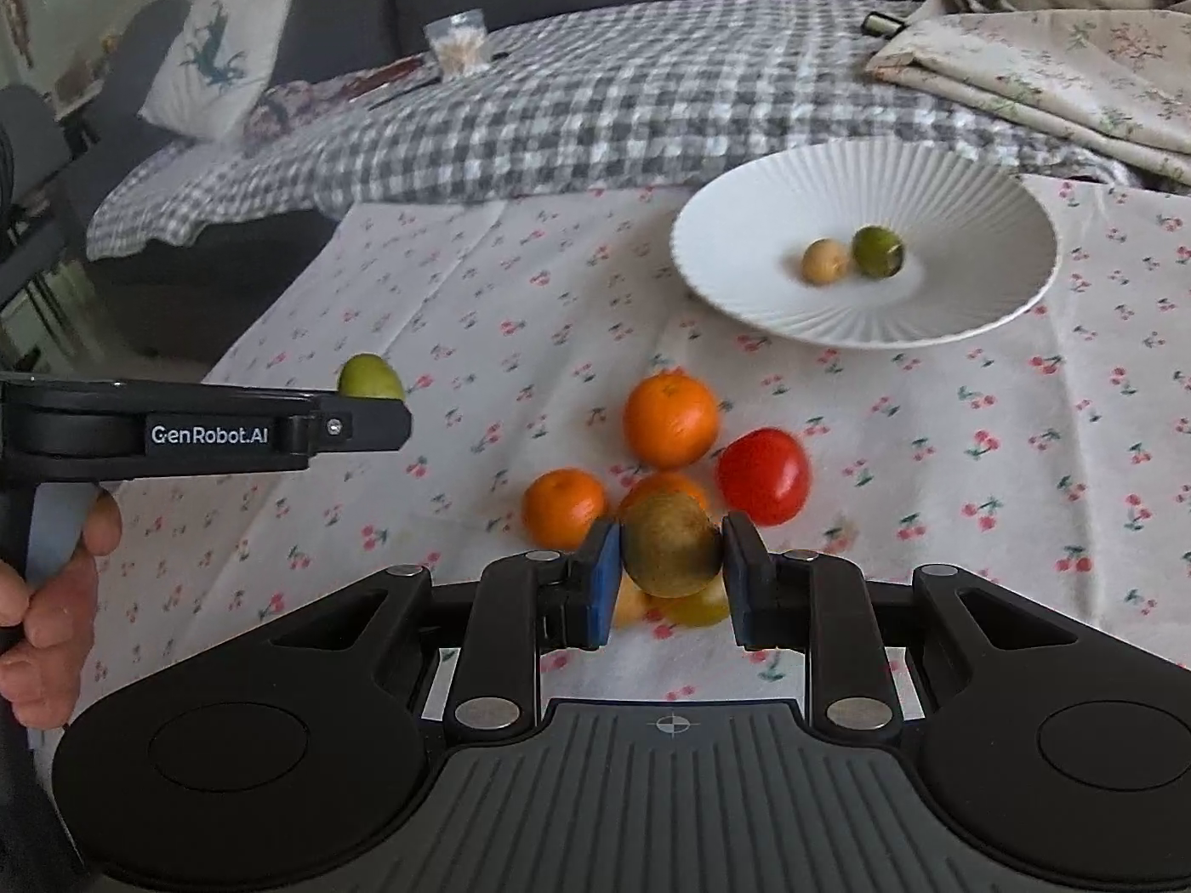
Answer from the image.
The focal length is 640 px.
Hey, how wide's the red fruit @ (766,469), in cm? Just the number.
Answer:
3.7
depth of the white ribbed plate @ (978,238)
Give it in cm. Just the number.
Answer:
33.4
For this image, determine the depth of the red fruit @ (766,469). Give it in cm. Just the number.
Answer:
24.3
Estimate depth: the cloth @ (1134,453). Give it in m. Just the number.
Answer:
0.231
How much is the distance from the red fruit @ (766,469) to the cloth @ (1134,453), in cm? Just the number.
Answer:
17.2
